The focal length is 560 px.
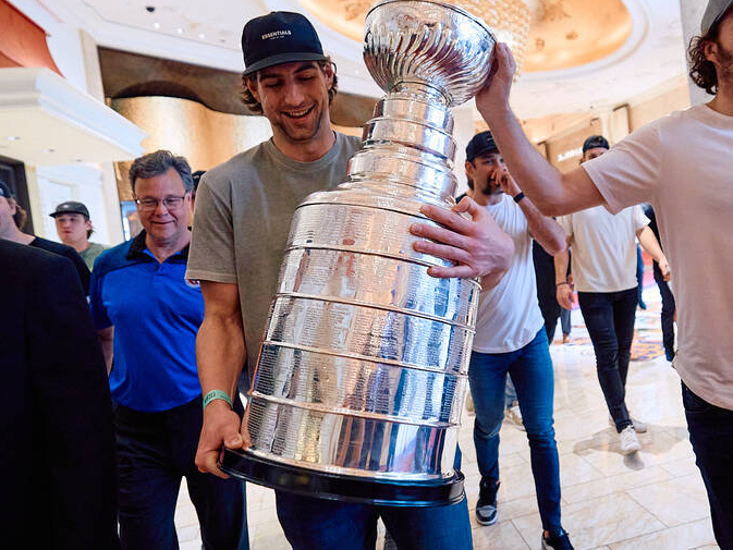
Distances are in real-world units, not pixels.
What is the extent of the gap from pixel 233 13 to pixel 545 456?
11.0 m

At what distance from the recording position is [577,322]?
27.5 feet

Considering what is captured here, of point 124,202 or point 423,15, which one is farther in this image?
point 124,202

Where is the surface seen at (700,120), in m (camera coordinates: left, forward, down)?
(-0.94, 1.42, -0.44)

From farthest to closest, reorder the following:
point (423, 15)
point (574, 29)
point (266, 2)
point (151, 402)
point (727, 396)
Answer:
point (574, 29) → point (266, 2) → point (151, 402) → point (727, 396) → point (423, 15)

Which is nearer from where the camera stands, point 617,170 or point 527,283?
point 617,170

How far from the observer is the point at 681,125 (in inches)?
56.1

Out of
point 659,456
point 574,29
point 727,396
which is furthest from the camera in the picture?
point 574,29

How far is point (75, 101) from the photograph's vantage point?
7353 mm

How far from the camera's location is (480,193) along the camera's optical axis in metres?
2.83

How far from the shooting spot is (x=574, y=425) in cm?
431

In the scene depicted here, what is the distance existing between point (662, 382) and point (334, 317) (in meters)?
4.94

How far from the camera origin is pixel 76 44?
10.8m

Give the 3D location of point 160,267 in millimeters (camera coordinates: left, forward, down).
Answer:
(807, 2483, -42)

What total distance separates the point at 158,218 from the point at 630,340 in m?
3.22

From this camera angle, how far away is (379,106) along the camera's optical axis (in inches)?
42.6

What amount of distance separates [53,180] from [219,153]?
166 inches

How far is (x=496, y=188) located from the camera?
278 cm

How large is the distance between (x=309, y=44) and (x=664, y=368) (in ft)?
17.4

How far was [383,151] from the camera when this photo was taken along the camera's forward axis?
105 cm

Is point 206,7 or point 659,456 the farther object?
point 206,7

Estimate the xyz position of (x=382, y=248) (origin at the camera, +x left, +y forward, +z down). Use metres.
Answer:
(-0.03, 0.95, -0.05)

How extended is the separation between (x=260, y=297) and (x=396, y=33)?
0.71m
